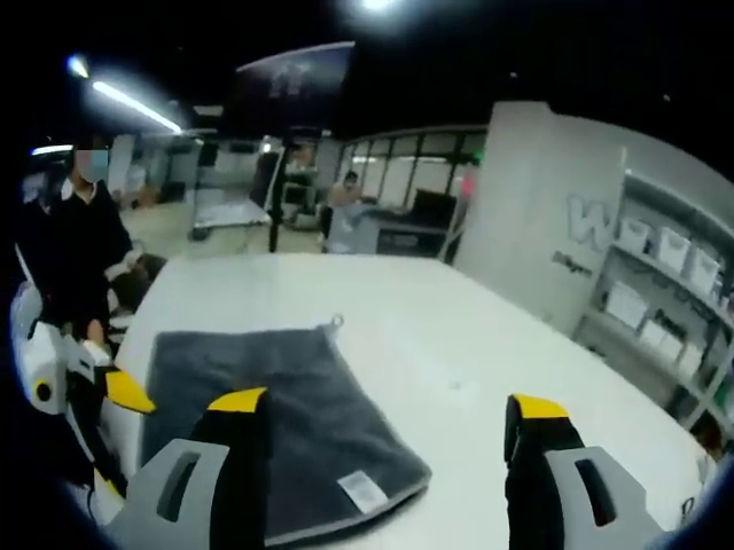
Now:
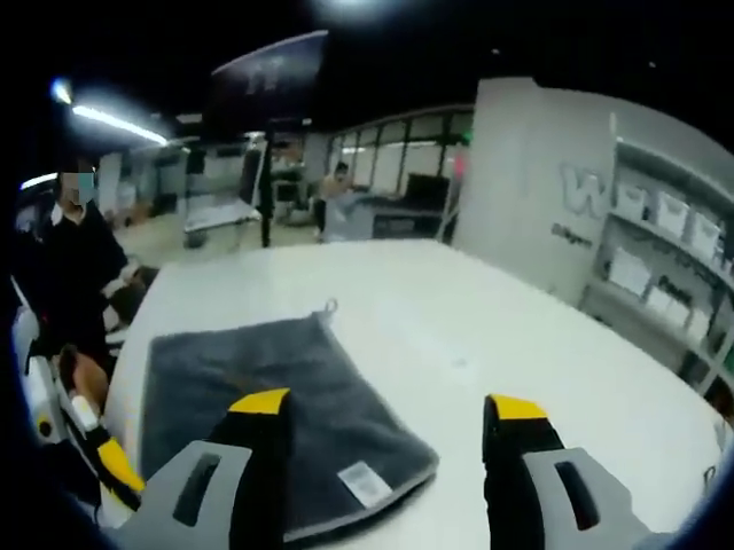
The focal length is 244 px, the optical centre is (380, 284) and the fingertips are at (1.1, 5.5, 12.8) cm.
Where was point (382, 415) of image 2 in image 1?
[382, 430]
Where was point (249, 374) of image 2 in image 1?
[256, 381]
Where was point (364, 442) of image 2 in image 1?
[363, 454]
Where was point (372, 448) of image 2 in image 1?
[370, 460]
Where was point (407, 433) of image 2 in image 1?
[404, 448]
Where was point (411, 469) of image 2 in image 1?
[405, 481]
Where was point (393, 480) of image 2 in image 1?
[389, 490]
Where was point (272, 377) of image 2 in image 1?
[279, 386]
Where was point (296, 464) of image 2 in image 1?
[288, 467]
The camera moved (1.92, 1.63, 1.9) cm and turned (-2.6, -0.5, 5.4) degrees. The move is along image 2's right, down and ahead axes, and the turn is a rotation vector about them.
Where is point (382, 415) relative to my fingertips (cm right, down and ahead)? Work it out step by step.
In image 1: (382, 430)
Lens distortion: too large to triangulate
Depth by eye ≈ 25.3 cm
Right of the camera ≈ 0.2 cm
Down from the camera ≈ 15.1 cm
From the fingertips = (right, down, depth) − fingertips = (0.2, 15.1, 25.3) − (1.1, 5.5, 12.8) = (-0.9, 9.6, 12.5) cm
Would closing now pinch that exact spot? no
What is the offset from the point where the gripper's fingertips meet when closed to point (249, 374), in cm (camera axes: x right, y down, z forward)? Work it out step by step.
In image 1: (256, 381)
Lens distortion: too large to triangulate
Depth by eye ≈ 28.9 cm
Right of the camera ≈ -18.4 cm
Down from the camera ≈ 12.5 cm
From the fingertips = (right, down, depth) − fingertips = (-18.4, 12.5, 28.9) − (1.1, 5.5, 12.8) = (-19.5, 7.0, 16.1) cm
Would closing now pinch that exact spot? no
